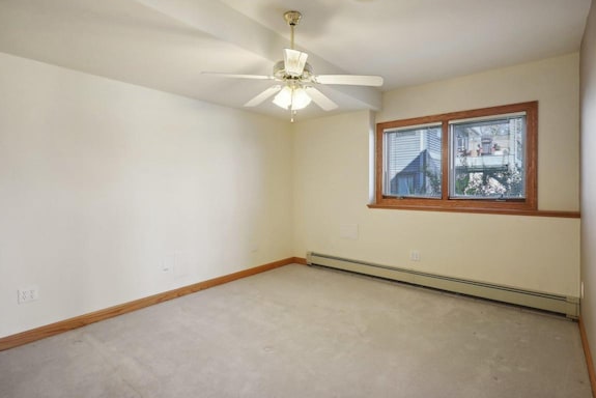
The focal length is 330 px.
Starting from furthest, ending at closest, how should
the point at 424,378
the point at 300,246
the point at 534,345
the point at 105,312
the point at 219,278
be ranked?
the point at 300,246 > the point at 219,278 > the point at 105,312 > the point at 534,345 > the point at 424,378

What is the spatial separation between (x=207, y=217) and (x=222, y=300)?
0.99 meters

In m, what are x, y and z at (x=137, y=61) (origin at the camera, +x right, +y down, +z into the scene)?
(-1.28, -1.09, 2.60)

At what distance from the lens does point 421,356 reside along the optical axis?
2.34 meters

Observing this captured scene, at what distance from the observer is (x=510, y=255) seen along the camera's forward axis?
336cm

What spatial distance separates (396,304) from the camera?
334 centimetres

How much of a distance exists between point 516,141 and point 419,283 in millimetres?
1833

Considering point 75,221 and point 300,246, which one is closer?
point 75,221

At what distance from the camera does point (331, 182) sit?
4675 millimetres

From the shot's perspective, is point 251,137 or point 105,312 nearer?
point 105,312

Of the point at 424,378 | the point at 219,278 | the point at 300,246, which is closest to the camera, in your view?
the point at 424,378

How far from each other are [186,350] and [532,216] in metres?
3.30

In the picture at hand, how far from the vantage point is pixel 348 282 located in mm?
4087

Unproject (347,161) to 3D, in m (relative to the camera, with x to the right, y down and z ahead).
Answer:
(0.67, -0.51, 4.50)

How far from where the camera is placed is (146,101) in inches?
128

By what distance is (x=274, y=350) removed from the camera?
94.5 inches

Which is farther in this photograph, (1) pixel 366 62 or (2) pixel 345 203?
(2) pixel 345 203

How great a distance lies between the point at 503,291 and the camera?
132 inches

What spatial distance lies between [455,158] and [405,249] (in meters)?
1.21

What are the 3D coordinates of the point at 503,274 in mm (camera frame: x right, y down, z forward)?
(2059, 754, 3396)

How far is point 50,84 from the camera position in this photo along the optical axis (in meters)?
2.62

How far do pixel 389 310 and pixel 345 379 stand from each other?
4.13 feet

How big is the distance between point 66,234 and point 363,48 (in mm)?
3009
